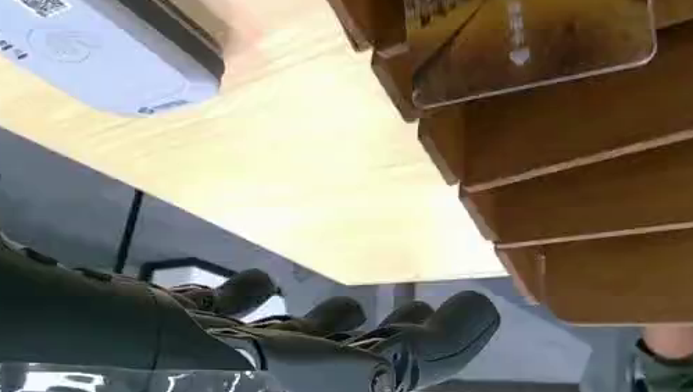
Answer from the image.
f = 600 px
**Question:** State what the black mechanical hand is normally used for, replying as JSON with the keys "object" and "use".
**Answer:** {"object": "black mechanical hand", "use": "grasping and handling objects"}

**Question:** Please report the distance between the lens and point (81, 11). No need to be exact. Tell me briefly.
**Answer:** The range from the camera to point (81, 11) is 264mm.

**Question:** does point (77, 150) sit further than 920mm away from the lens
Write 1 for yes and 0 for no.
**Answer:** 0

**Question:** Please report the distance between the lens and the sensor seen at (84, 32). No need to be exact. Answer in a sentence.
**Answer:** The sensor seen at (84, 32) lies at roughly 276mm from the camera.

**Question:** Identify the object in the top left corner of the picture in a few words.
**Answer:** A white device with a QR code

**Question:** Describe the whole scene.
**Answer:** A dark robotic hand reaches in below a brightly lit, light wood surface. A white device with a QR code rests on the surface, and on the other side a brown, glossy card lies against a stepped brown wooden structure. The background beneath is grey and indistinct.

